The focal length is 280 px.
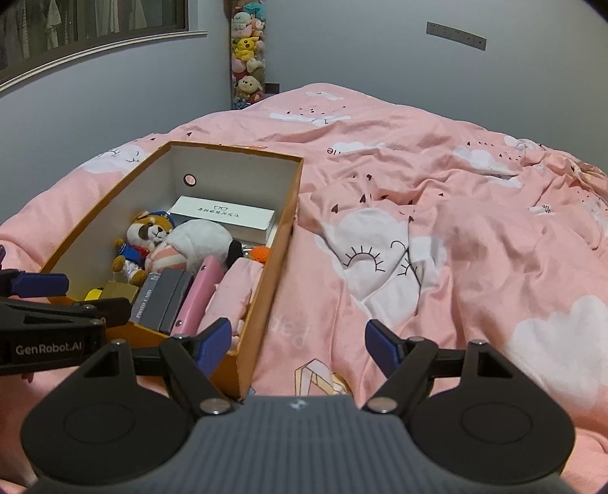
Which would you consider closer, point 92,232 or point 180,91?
point 92,232

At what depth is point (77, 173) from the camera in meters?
0.341

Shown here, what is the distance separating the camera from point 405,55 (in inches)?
59.32

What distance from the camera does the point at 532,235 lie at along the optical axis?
265 millimetres

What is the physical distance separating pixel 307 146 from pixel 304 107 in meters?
0.384

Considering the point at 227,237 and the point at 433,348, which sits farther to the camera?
the point at 227,237

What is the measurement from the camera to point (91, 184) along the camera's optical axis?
0.323 meters

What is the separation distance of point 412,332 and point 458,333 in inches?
2.08

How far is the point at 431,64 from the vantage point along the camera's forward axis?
1474 mm

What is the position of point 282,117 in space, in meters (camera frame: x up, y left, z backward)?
(0.408, 0.048, -0.767)

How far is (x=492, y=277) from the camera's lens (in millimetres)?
262

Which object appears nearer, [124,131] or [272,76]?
[124,131]

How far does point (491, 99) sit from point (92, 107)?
247.1 cm

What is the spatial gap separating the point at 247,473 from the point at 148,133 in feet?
6.072

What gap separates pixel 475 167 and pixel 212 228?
0.623 metres

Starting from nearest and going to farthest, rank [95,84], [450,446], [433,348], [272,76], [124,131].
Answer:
[450,446] → [433,348] → [95,84] → [124,131] → [272,76]

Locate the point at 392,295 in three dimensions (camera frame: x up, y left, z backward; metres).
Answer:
(-0.050, -0.118, -0.345)

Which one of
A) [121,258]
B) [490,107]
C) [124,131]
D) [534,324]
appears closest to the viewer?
[534,324]

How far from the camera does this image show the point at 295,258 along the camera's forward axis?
37.7 cm

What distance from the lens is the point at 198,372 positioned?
70mm

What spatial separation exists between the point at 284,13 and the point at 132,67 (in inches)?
47.17

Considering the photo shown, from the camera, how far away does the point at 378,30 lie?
145.1cm

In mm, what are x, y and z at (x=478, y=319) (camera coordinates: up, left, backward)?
(-65, -183, -244)
